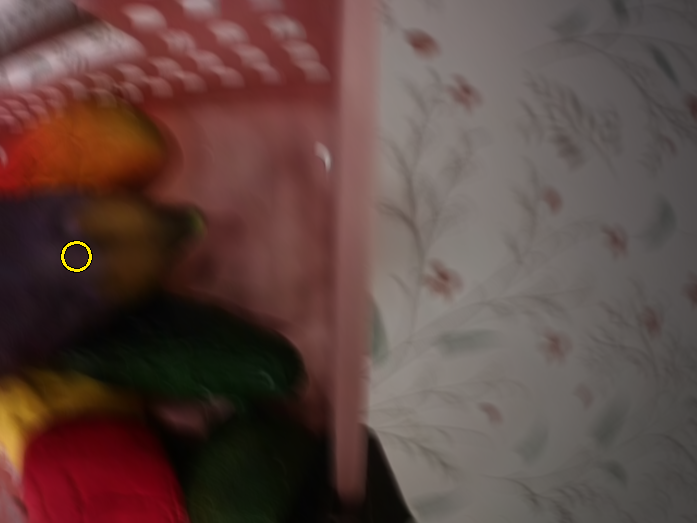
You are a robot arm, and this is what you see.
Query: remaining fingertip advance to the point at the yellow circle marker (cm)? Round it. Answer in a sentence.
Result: That'd be 1 cm.
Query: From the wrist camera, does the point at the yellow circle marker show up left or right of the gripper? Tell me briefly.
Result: Left, I think.
